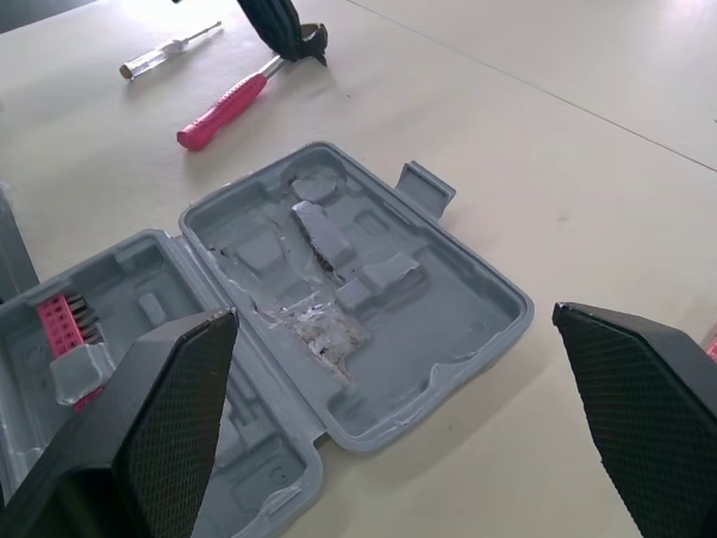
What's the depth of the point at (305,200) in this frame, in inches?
12.1
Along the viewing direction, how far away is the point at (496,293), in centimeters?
24.7
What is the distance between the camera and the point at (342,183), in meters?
0.320
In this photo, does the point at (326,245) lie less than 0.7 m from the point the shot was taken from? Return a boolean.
True
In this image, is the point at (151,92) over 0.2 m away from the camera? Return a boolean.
True
